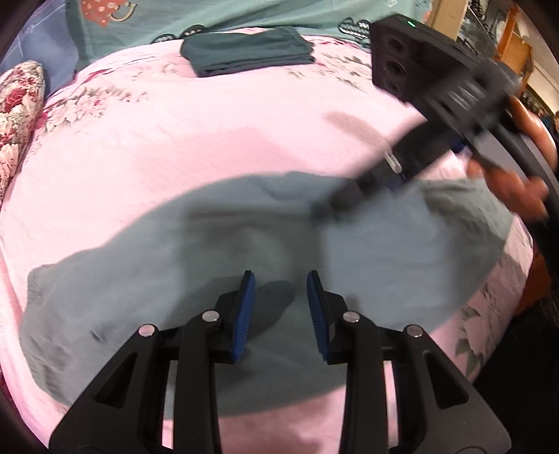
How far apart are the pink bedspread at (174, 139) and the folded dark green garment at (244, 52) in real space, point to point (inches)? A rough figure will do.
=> approx. 10 in
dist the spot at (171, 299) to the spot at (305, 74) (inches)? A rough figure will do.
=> approx. 15 in
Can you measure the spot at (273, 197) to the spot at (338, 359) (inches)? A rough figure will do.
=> approx. 5 in
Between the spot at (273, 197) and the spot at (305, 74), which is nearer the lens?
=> the spot at (273, 197)
